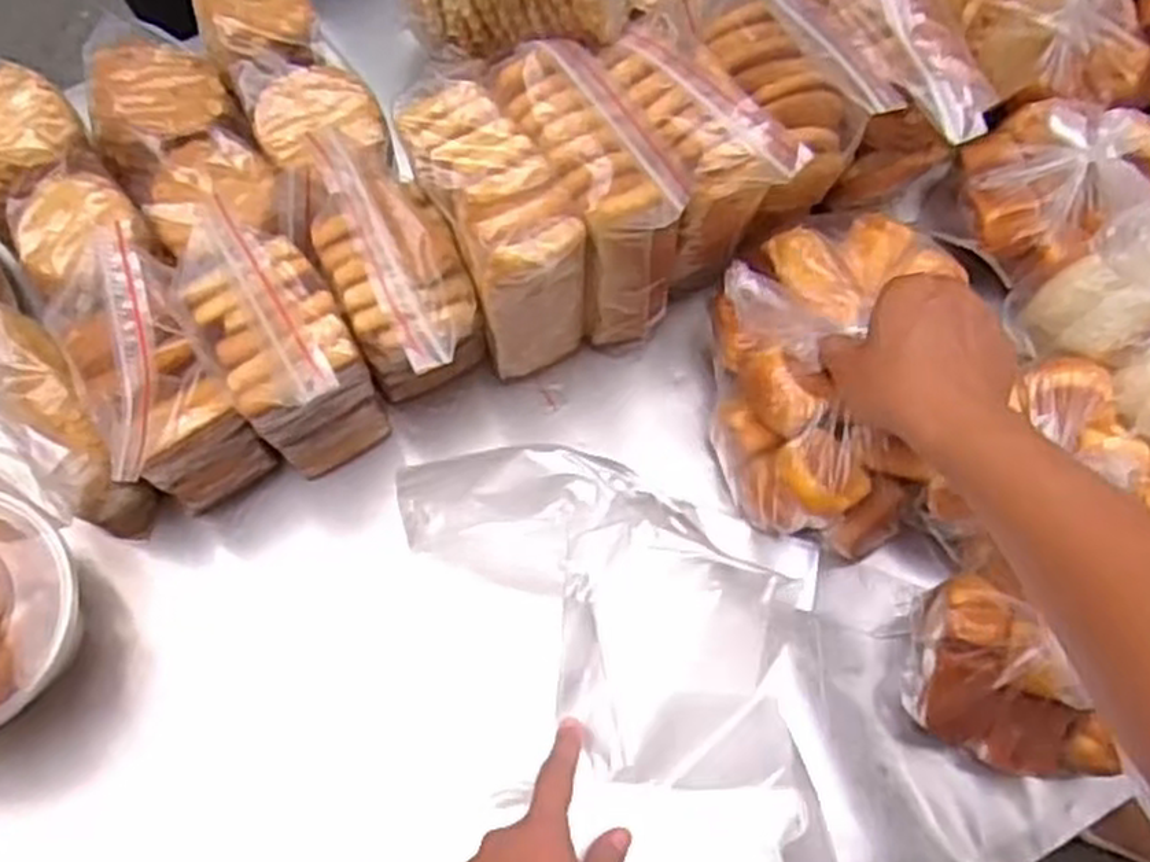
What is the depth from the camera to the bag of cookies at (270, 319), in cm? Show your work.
Edges: (207, 199), (357, 457)
Actual size across the view ~ 18.8 cm
Apparent size = sqrt((357 - 207)**2 + (457 - 199)**2) = 298 px
Focal length ~ 1020 px
Depth = focal length * actual size / apparent size = 1020 * 18.8 / 298 = 64.3 cm
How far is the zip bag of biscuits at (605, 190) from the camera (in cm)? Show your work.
Edges: (529, 41), (646, 336)
Actual size across the view ~ 20.2 cm
Apparent size = sqrt((646 - 529)**2 + (336 - 41)**2) = 317 px
Depth = focal length * actual size / apparent size = 1020 * 20.2 / 317 = 65.0 cm
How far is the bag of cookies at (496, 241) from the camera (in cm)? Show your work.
Edges: (446, 78), (563, 358)
Actual size across the view ~ 19.2 cm
Apparent size = sqrt((563 - 446)**2 + (358 - 78)**2) = 303 px
Depth = focal length * actual size / apparent size = 1020 * 19.2 / 303 = 64.6 cm
